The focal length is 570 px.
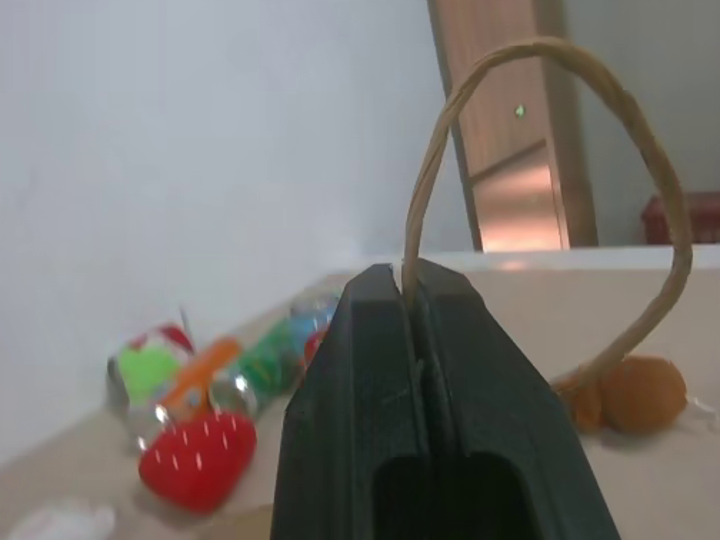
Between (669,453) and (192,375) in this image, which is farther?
(192,375)

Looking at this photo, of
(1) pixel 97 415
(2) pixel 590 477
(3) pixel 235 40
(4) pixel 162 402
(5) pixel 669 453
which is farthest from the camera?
(3) pixel 235 40

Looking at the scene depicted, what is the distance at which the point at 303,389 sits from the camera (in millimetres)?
70

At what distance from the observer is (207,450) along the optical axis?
0.436 meters

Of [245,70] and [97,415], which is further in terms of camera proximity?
[245,70]

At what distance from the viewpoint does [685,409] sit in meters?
0.415

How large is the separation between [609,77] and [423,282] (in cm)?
3.7

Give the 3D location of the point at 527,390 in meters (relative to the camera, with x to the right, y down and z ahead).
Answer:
(0.019, 0.014, 0.065)

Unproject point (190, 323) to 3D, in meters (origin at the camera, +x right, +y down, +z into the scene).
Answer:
(-0.231, 0.073, 0.767)

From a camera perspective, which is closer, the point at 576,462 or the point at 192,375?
the point at 576,462

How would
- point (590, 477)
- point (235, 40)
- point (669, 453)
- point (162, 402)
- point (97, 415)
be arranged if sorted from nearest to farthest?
point (590, 477)
point (669, 453)
point (162, 402)
point (97, 415)
point (235, 40)

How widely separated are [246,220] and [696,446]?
64.1 cm

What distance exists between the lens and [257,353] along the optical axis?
0.580 m

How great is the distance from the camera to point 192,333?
0.768 metres

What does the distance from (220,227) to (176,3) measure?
321mm

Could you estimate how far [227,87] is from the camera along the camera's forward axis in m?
0.824

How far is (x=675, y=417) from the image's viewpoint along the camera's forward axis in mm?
406

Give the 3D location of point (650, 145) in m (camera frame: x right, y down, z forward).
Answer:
(0.040, -0.017, 0.078)

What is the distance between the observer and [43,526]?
390mm

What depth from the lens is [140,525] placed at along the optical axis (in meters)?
0.439

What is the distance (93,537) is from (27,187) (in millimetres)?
405

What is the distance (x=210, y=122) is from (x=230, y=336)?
0.310 metres

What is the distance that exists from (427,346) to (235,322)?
780mm
